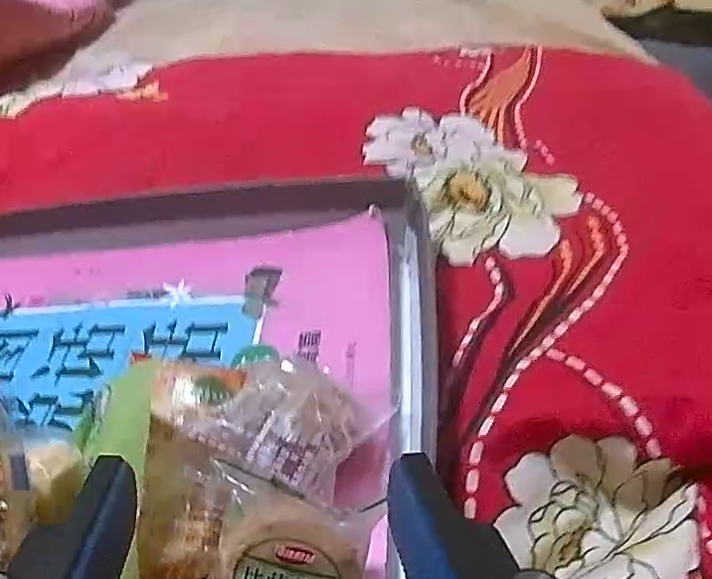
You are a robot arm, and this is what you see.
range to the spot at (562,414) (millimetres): 191
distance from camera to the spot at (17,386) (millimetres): 245
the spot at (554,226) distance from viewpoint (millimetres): 298
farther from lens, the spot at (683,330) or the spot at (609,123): spot at (609,123)
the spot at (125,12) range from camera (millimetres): 1171
